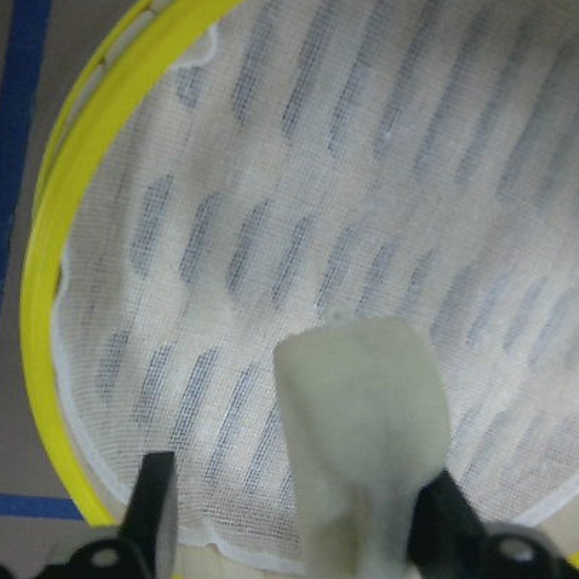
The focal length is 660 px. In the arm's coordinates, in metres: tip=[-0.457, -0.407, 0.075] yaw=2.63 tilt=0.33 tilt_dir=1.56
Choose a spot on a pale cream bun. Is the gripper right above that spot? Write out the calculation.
Pale cream bun: pixel (362, 425)
Going straight down, the gripper lands at: (288, 487)
Error right in the image ≈ 0.014 m
Error up in the image ≈ 0.025 m
Image right, in the arm's axes = (cos(yaw), sin(yaw)) = (cos(2.63), sin(2.63)) = (-0.872, 0.490)
Image up, in the arm's axes = (-sin(yaw), cos(yaw)) = (-0.490, -0.872)
Move = error right · image right + error up · image up = 0.014 · (-0.872, 0.490) + 0.025 · (-0.490, -0.872) = (-0.024, -0.015) m
Goal = tip + move = (-0.457, -0.407) + (-0.024, -0.015) = (-0.481, -0.422) m
Distance to move = √((-0.024)² + (-0.015)²) = 0.028 m
Lined up (within 0.02 m)? 0.028 ≥ 0.02, so no
